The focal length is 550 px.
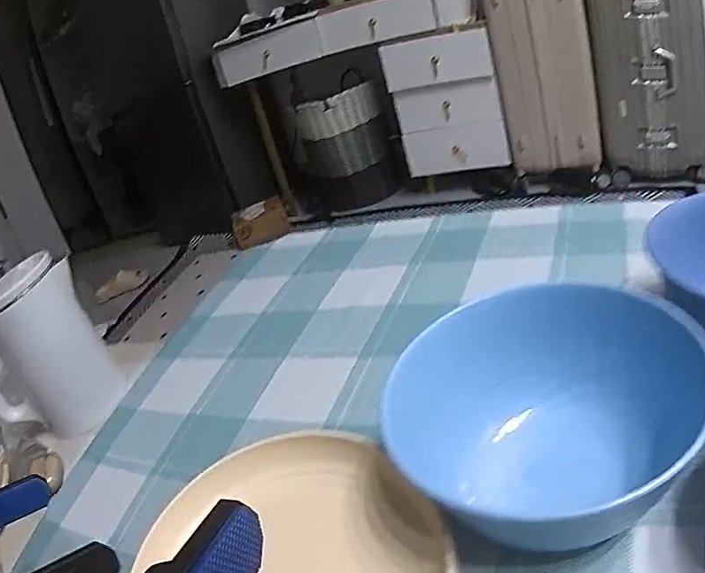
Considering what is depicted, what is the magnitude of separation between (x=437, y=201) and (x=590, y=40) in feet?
2.64

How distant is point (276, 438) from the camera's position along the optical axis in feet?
1.26

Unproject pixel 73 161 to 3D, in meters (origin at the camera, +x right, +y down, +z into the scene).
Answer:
(-1.578, -0.713, 2.681)

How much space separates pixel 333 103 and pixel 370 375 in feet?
5.45

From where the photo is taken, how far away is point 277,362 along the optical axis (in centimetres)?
55.7

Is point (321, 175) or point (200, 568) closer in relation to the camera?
point (200, 568)

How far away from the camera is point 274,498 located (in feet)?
1.21

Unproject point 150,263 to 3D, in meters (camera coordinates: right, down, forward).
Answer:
(-0.955, -0.126, 2.425)

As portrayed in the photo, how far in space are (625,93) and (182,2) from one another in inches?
69.44

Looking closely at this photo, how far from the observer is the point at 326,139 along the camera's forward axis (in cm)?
204.0

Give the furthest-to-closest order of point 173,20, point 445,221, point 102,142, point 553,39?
point 102,142 > point 173,20 > point 553,39 > point 445,221

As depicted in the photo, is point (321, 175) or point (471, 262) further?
point (321, 175)

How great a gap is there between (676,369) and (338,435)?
0.746 feet

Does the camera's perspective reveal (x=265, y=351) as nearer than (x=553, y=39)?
Yes

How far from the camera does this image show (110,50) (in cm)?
212.4

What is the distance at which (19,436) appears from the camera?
2.448 feet

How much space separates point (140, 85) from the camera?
2160mm

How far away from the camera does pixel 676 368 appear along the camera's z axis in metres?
0.28

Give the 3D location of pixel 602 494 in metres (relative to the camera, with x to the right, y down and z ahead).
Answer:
(0.153, 0.130, 0.294)

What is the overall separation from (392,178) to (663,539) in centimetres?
200.5

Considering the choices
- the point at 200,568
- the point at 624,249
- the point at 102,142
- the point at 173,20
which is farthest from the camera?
the point at 102,142

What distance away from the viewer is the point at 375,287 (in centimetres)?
62.3

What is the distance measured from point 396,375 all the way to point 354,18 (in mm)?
1753
